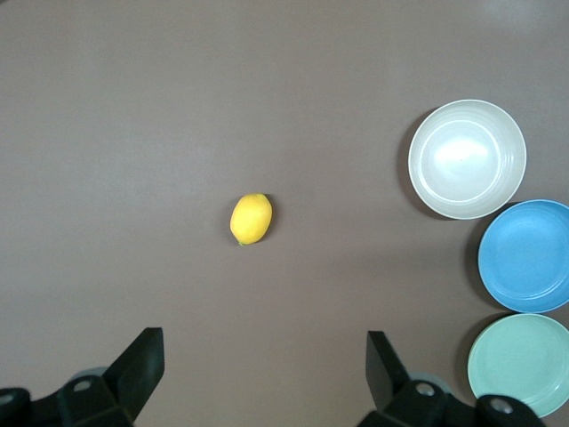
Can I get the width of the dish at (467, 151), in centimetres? Around 19.6 centimetres, I'd say.
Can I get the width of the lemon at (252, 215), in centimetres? Around 6.0 centimetres, I'd say.
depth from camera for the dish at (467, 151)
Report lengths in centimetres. Its depth is about 58.5 centimetres.
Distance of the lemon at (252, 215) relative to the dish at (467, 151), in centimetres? 38.1 centimetres
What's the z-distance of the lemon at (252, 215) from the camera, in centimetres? 54.8 centimetres or so.
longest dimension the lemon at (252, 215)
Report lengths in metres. It's 0.089 metres long.
